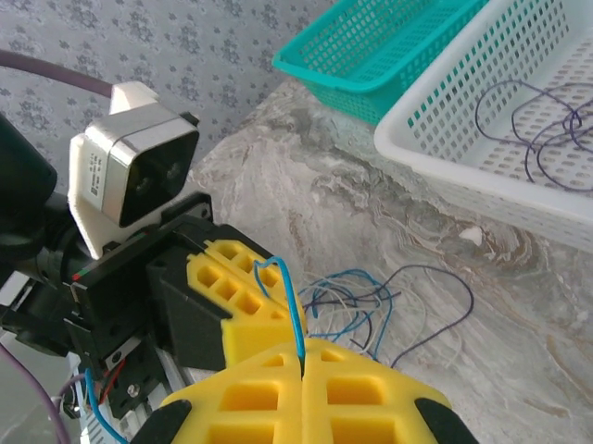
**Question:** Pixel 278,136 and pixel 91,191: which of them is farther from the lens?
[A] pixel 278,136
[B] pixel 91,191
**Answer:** [A]

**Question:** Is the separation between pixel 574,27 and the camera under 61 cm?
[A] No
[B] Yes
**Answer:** [B]

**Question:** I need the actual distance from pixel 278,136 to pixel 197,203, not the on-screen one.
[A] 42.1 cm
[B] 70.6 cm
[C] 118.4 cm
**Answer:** [A]

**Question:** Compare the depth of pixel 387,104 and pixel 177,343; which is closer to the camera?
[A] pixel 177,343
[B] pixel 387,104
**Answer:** [A]

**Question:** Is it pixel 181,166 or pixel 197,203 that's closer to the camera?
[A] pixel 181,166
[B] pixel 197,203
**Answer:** [A]

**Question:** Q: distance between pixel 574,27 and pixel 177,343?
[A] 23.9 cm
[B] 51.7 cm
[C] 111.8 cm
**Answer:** [B]

